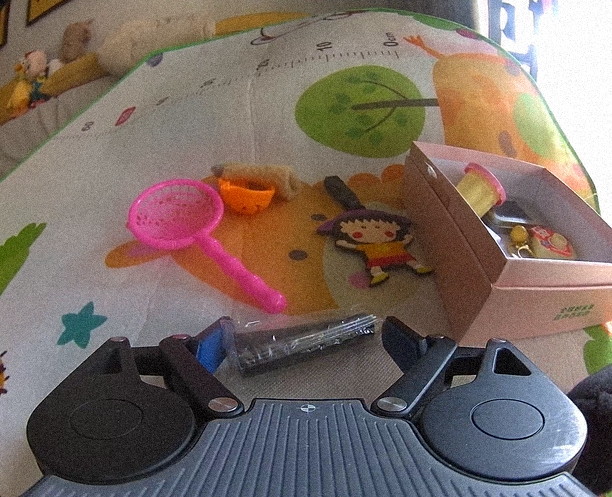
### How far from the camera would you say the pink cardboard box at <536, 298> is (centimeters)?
12.5 centimetres

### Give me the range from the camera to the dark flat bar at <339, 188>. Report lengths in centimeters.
29.3 centimetres

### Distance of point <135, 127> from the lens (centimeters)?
40.1 centimetres

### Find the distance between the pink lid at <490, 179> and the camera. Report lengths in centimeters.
23.1 centimetres

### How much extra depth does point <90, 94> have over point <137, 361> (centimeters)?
60.4 centimetres

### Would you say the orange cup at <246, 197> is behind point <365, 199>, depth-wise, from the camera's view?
No

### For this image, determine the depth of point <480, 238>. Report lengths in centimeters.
14.1 centimetres

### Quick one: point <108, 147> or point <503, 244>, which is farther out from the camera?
Point <108, 147>

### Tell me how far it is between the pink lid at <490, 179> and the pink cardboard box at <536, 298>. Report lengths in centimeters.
15.1 centimetres

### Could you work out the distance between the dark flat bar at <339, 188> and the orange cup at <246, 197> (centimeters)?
10.0 centimetres

